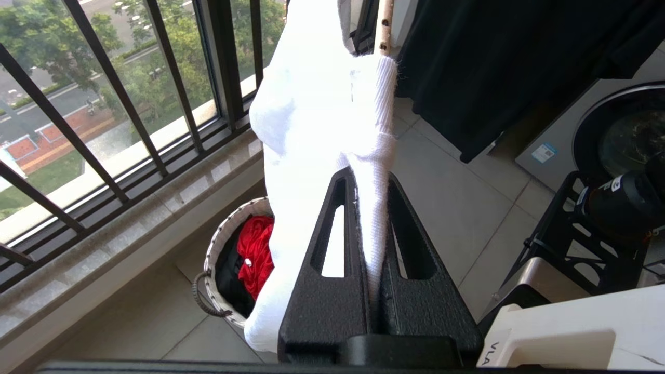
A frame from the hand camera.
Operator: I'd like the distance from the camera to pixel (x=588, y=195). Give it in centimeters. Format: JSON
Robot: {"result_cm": 49.3}
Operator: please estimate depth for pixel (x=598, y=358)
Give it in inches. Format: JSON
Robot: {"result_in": 10.8}
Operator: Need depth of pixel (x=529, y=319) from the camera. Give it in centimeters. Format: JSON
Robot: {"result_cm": 35.1}
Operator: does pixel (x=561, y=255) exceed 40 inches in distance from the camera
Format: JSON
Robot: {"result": false}
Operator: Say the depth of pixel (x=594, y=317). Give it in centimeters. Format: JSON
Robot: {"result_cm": 27.5}
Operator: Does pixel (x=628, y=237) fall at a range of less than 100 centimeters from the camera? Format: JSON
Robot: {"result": true}
